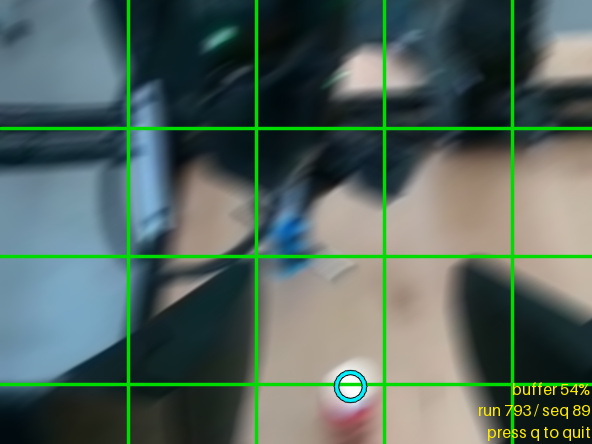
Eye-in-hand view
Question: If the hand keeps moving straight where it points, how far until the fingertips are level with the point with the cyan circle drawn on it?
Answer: I'd say 7 inches.

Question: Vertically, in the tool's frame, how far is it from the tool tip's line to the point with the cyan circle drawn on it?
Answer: It's 7 inches down.

